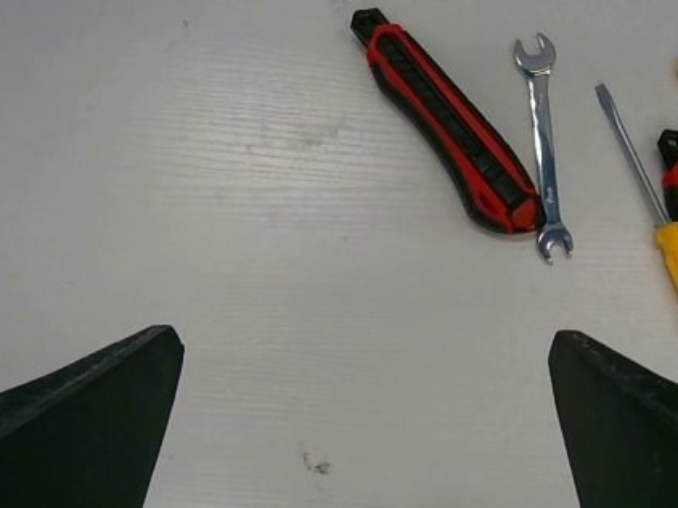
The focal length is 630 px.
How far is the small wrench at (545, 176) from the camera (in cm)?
37.1
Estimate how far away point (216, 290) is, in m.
0.355
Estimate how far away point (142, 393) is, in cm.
12.8
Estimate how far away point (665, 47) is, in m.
0.377
